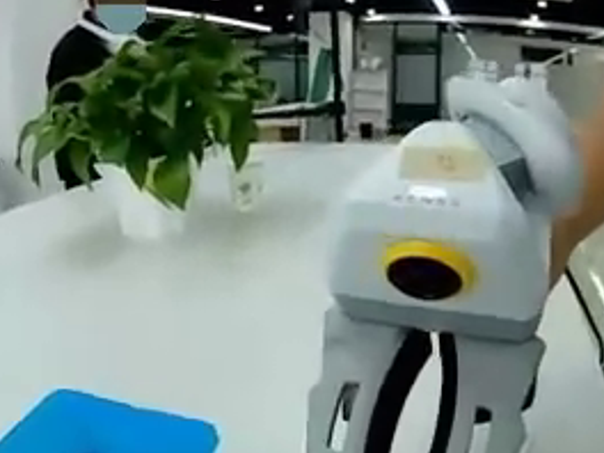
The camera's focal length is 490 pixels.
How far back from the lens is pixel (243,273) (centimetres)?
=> 58.8 cm
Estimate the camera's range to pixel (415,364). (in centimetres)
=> 18.1 cm
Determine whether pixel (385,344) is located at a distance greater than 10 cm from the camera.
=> yes
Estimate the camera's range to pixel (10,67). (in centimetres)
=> 261.2 cm
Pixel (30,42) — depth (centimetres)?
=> 272.1 cm
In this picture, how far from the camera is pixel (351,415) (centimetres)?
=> 16.6 cm
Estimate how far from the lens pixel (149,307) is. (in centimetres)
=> 50.2 cm
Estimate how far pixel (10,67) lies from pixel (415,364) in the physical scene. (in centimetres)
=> 331.6 cm
